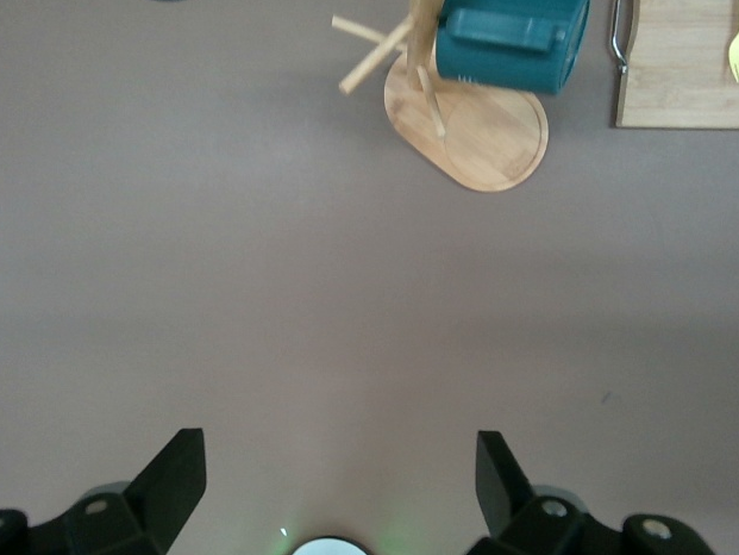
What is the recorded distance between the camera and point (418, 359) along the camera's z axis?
64.4 centimetres

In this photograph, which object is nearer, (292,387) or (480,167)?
(480,167)

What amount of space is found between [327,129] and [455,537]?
0.620 m

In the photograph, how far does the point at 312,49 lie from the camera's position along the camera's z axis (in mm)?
583

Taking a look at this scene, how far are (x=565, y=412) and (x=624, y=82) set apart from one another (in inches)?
17.05

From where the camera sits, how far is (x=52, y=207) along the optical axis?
64.4 cm

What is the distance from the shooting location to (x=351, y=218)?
616mm

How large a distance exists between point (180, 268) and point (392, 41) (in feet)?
1.456

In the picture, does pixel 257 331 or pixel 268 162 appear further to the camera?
pixel 257 331

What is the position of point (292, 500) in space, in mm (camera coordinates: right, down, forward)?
(-118, 342, 698)

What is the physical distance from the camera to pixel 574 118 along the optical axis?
575 mm

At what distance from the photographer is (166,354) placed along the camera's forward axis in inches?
26.40

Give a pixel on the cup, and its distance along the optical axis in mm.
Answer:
(508, 45), 342 mm

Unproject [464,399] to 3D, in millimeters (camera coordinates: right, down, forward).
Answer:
(134, 172, 649)

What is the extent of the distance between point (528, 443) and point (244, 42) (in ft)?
2.184

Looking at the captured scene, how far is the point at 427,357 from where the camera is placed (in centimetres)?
64.2

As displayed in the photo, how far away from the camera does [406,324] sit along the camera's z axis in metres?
0.636

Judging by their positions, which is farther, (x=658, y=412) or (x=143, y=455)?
(x=143, y=455)
